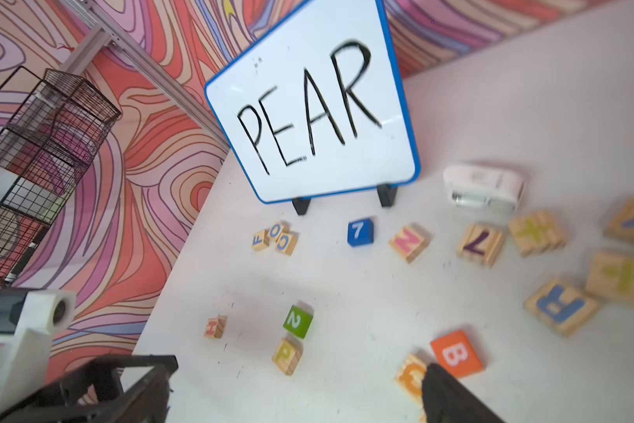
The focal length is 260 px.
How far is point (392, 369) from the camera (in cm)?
26.3
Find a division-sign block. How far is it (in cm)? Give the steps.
Position in the image: (408, 242)
Endpoints: (398, 253), (419, 232)
Apparent span = √((419 - 398)² + (253 - 232)²) = 30 px
True span ≈ 3.2 cm
Depth = focal length × true span / apparent span = 260 × 3.2 / 30 = 27.7 cm
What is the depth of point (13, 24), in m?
0.503
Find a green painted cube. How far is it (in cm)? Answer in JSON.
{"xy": [299, 318], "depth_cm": 34.4}
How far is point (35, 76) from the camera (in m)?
0.490
